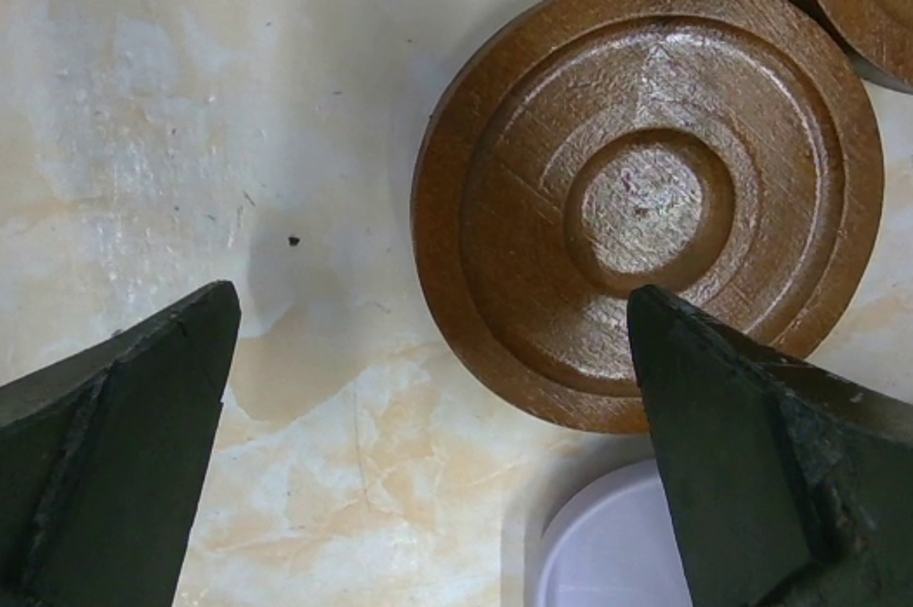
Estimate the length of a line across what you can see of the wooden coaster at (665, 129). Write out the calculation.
Real span ≈ 10.7 cm
Opposite edges: (425, 293), (863, 91)
Span in the image = √((863 − 425)² + (293 − 91)²) = 482 px
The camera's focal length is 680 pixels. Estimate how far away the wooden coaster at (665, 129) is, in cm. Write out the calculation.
Depth = focal length × real span ÷ span in the image = 680 × 10.7 ÷ 482 = 15.1 cm
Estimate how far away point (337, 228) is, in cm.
16.0
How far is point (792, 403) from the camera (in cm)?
8.2
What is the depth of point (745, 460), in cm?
9.3
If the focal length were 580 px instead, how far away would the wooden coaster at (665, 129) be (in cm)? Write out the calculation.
Depth = focal length × real span ÷ span in the image = 580 × 10.7 ÷ 482 = 12.9 cm
